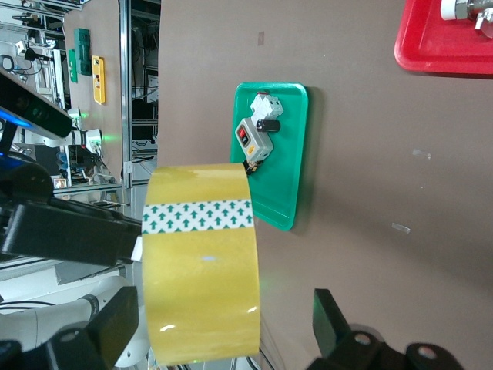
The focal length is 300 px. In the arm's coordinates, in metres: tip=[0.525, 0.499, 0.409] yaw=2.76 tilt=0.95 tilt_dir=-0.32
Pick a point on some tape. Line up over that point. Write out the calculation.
Tape: pixel (201, 269)
Where the gripper would land: (228, 294)
Gap right in the image ≈ 0.016 m (as if seen from straight overhead; perspective puts the point's pixel left of the landing spot)
Gap up in the image ≈ 0.028 m
Image right, in the arm's axes = (cos(yaw), sin(yaw)) = (cos(2.76), sin(2.76)) = (-0.928, 0.372)
Image up, in the arm's axes = (-sin(yaw), cos(yaw)) = (-0.372, -0.928)
Move = gap right × image right + gap up × image up = 0.016 × (-0.928, 0.372) + 0.028 × (-0.372, -0.928) = (-0.025, -0.020) m
Goal = tip + move = (0.525, 0.499) + (-0.025, -0.020) = (0.500, 0.479) m
Length of the move = √((-0.025)² + (-0.020)²) = 0.032 m
Lined up before the move (within 0.02 m)? 0.032 ≥ 0.02, so no
